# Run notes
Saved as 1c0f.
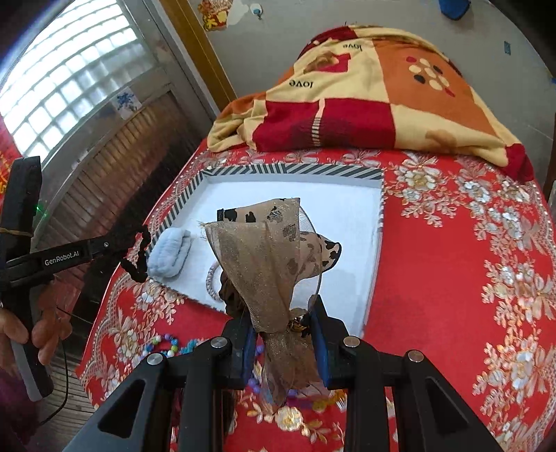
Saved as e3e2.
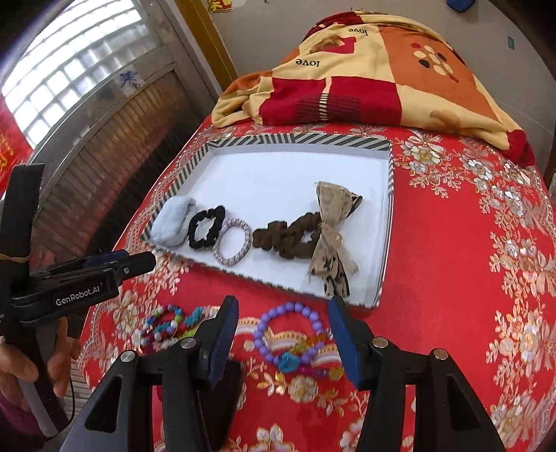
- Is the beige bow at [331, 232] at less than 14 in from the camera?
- yes
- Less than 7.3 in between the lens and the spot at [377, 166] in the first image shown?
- no
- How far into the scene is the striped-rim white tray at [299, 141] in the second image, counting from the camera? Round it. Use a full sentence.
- As far as I can tell, the striped-rim white tray at [299, 141] in the second image is 12 in from the camera.
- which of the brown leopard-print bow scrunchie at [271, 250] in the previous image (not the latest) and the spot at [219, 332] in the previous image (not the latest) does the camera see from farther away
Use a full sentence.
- Out of the brown leopard-print bow scrunchie at [271, 250] in the previous image (not the latest) and the spot at [219, 332] in the previous image (not the latest), the one further from the camera is the spot at [219, 332] in the previous image (not the latest).
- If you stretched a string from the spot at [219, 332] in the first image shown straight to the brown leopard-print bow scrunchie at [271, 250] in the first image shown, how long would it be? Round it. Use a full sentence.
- The brown leopard-print bow scrunchie at [271, 250] in the first image shown lies at a distance from the spot at [219, 332] in the first image shown of about 8 in.
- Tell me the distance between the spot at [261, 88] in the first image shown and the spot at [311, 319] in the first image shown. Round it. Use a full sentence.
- A string stretched from the spot at [261, 88] in the first image shown to the spot at [311, 319] in the first image shown would measure 33 in.
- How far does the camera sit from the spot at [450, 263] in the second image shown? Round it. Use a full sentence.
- The z-distance from the camera to the spot at [450, 263] in the second image shown is 7 in.
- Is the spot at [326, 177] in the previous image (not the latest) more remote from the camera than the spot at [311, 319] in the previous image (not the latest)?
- yes
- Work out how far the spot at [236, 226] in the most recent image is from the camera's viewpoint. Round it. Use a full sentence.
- Along the camera's viewing axis, the spot at [236, 226] in the most recent image is 11 in out.
